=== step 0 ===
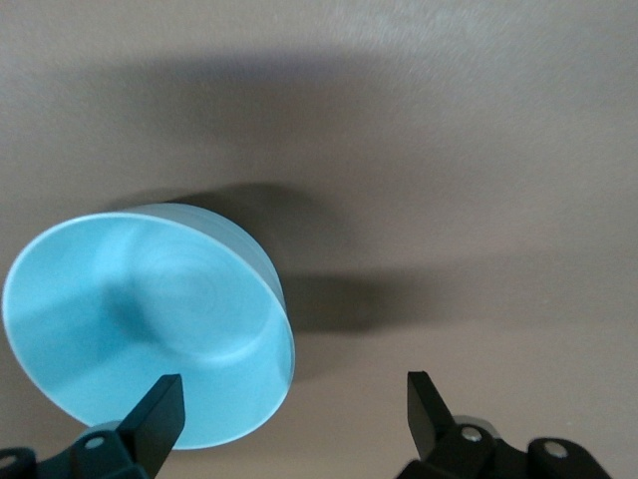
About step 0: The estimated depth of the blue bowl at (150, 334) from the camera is 21.2 centimetres.
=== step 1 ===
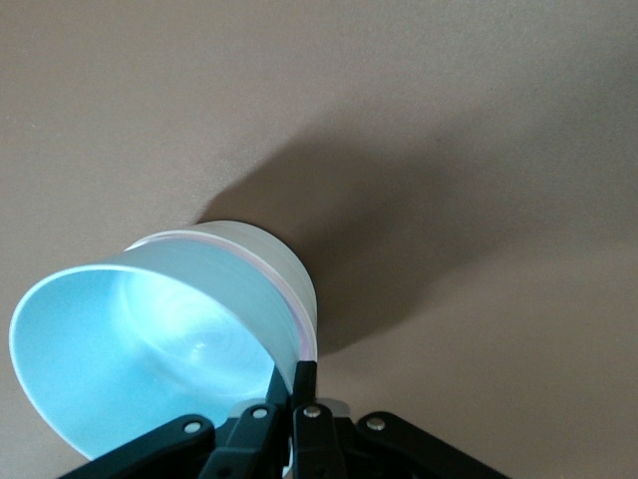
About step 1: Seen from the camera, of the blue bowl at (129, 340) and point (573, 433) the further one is point (573, 433).
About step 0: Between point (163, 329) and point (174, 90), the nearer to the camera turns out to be point (174, 90).
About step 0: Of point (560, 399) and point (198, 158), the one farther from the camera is point (560, 399).
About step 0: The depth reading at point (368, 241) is 18.5 centimetres.
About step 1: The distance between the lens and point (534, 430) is 22.9 centimetres.
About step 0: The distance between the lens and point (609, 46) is 14.7 centimetres.
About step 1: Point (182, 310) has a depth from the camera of 19.5 centimetres.
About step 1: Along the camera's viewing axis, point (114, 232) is 24.3 centimetres out.
